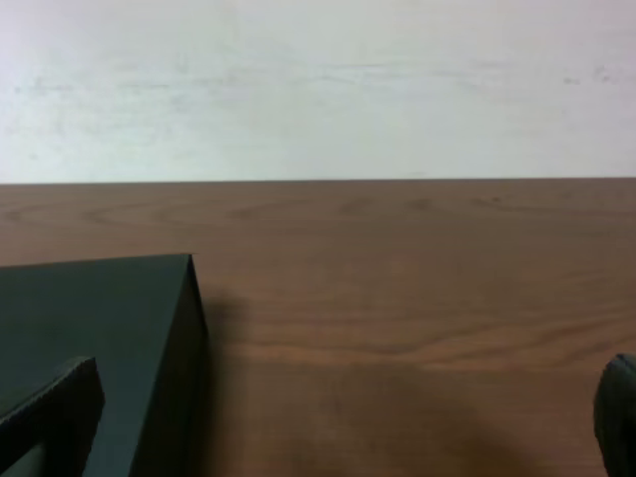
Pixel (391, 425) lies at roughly 27.8cm from the camera.
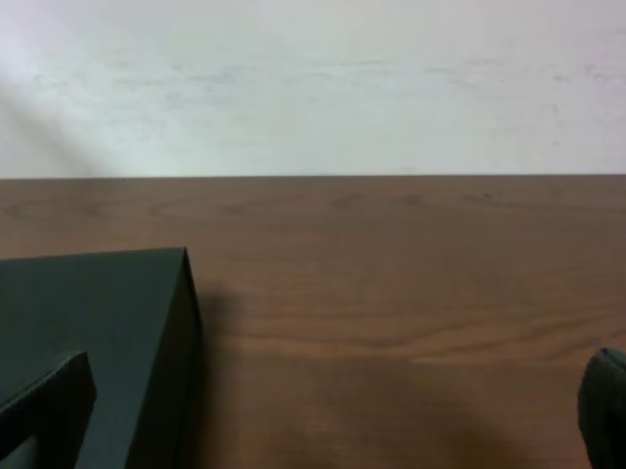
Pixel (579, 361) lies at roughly 31.5cm from the camera.
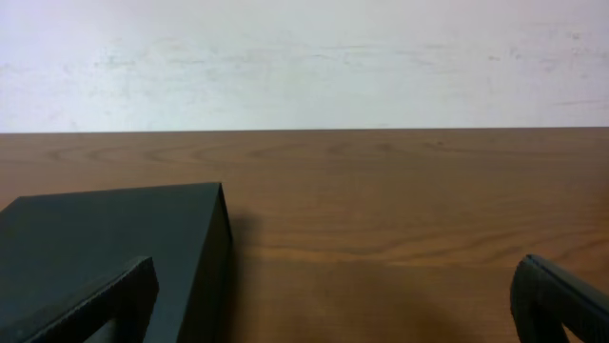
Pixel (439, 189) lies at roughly 42.3cm from the camera.
